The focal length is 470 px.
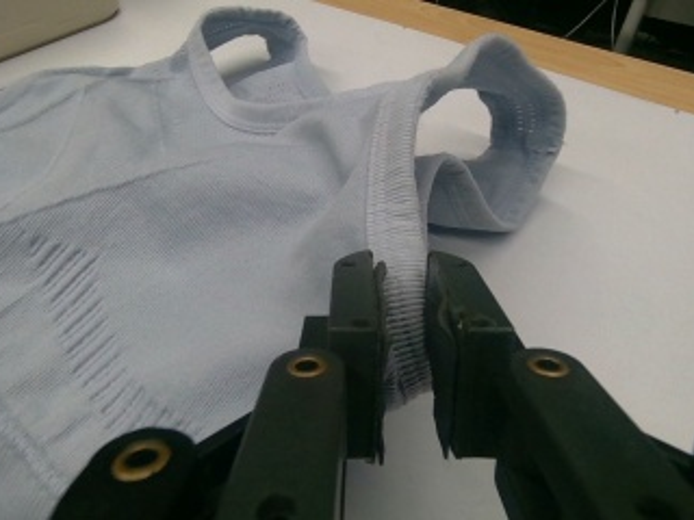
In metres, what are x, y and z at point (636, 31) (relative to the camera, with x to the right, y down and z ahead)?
(0.854, -0.675, 1.352)

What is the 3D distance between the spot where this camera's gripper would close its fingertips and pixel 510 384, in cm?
4.8

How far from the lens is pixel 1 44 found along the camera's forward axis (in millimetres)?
339

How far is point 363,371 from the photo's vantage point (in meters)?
0.08

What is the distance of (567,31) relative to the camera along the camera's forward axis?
60.06 inches

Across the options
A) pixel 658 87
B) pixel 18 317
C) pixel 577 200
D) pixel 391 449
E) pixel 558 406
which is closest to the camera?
pixel 558 406

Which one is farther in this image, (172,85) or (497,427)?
(172,85)

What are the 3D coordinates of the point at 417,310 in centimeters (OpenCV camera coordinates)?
(1.6, 1.1, 10.3)

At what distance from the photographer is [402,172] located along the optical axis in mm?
135

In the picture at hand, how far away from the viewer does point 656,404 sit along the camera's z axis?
16.4cm

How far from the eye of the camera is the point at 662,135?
266mm

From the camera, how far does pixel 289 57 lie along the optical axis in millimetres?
300

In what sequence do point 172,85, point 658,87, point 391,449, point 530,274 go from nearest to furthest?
point 391,449, point 530,274, point 172,85, point 658,87

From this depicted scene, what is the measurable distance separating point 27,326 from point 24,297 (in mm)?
14

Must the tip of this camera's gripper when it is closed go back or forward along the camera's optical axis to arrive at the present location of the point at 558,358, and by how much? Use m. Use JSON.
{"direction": "back", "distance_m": 0.043}

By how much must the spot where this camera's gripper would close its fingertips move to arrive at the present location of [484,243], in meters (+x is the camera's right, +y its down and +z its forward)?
(0.051, -0.014, 0.103)

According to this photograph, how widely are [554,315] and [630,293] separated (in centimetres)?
3.7

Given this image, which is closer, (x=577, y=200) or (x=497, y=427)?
(x=497, y=427)

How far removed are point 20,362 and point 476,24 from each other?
0.41 metres

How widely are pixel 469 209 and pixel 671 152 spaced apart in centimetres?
14.3

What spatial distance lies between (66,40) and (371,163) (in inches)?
13.66

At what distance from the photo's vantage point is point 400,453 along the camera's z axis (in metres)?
0.15

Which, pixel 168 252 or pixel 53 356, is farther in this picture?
pixel 168 252

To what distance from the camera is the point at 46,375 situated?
165 mm

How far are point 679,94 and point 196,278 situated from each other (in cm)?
35.0

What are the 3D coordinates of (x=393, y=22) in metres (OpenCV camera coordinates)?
(0.041, -0.208, 0.410)

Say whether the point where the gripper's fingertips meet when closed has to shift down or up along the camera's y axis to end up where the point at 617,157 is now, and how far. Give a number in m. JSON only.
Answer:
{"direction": "up", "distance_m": 0.063}
